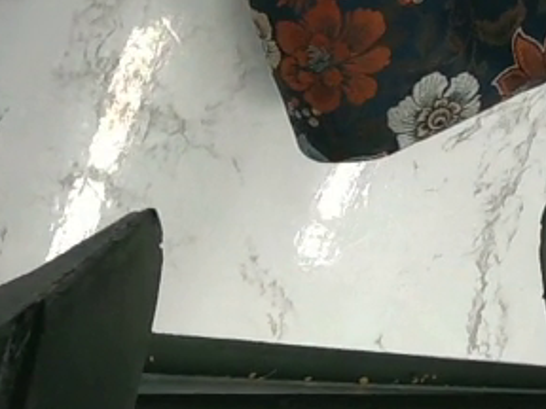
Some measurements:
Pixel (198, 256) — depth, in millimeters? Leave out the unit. 254
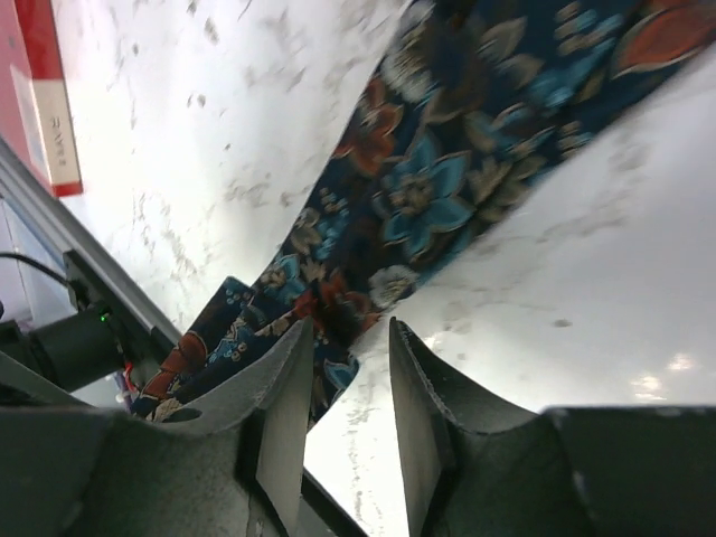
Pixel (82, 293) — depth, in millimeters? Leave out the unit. 416
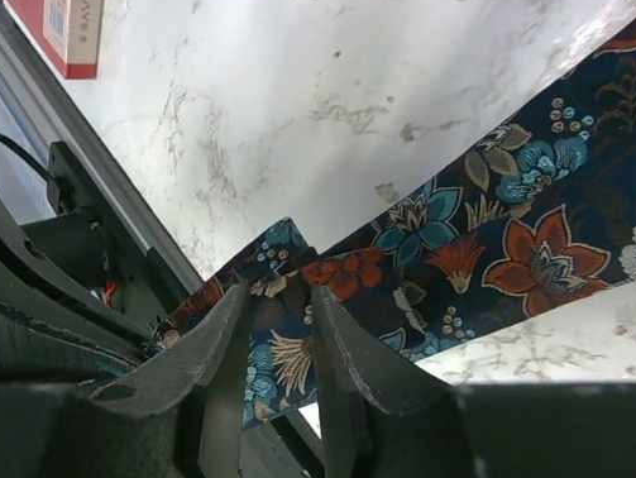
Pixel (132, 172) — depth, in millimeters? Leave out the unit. 339
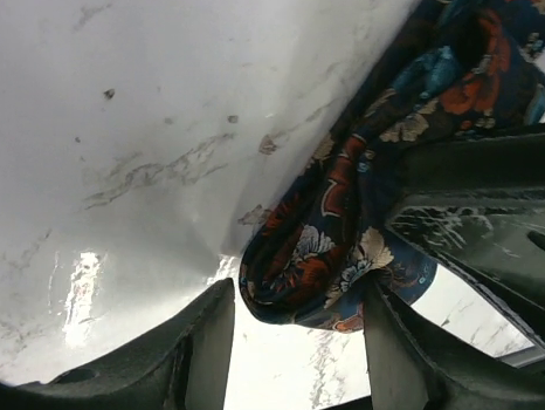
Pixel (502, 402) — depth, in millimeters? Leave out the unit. 43
